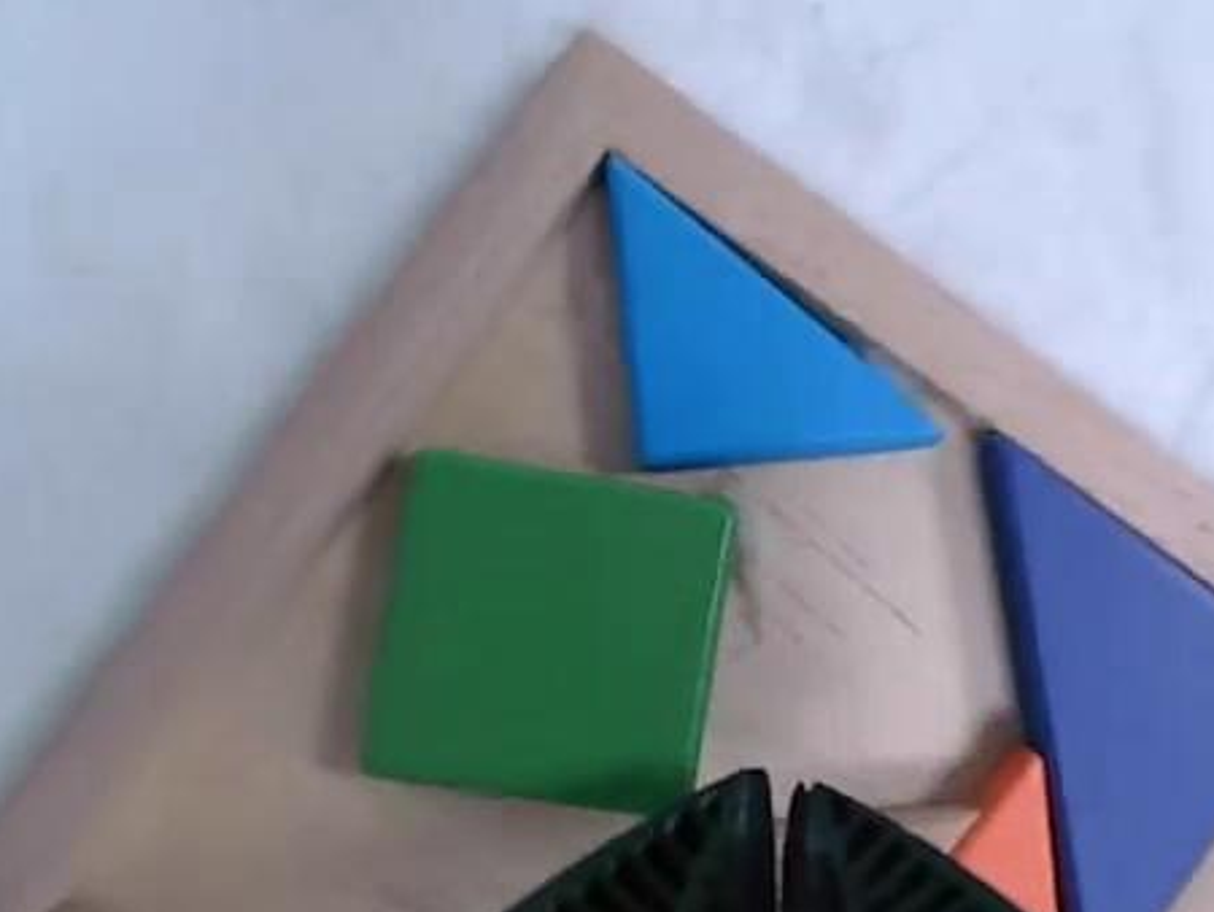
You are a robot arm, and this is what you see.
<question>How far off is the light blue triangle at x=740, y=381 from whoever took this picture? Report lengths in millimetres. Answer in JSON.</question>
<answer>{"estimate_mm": 140}</answer>
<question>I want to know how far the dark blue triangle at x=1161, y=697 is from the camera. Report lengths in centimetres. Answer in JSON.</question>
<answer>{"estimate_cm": 14.4}</answer>
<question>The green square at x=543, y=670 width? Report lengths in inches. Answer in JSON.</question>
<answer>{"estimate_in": 1.4}</answer>
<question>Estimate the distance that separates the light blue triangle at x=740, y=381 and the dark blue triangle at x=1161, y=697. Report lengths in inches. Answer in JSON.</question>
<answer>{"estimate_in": 2.4}</answer>
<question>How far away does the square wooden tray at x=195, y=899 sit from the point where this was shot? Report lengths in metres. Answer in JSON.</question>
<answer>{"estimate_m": 0.139}</answer>
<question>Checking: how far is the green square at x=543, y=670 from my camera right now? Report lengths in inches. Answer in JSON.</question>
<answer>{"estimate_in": 5.4}</answer>
